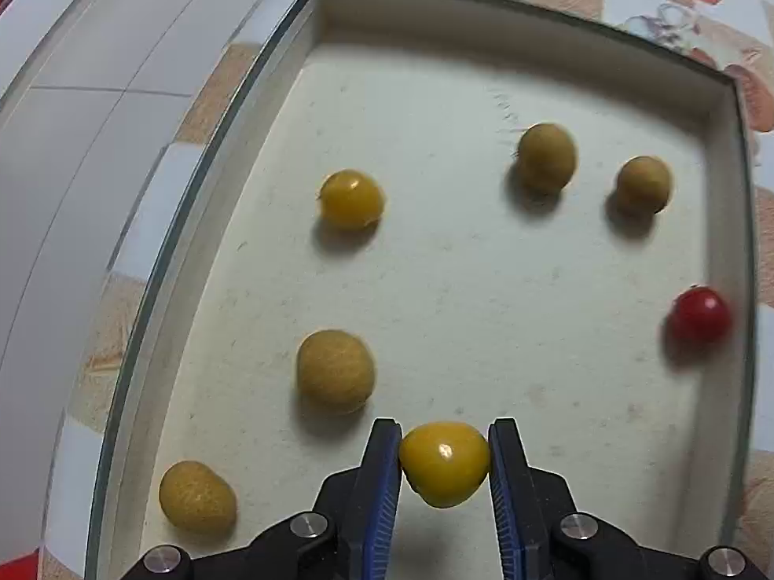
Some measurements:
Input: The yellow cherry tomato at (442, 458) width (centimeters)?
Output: Just about 2.1 centimeters.
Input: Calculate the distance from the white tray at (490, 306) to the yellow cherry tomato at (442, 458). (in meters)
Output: Straight line: 0.080 meters.
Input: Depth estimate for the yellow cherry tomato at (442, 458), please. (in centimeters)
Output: That's 10.8 centimeters.
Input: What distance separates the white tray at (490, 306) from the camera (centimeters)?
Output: The camera is 17.8 centimeters from the white tray at (490, 306).
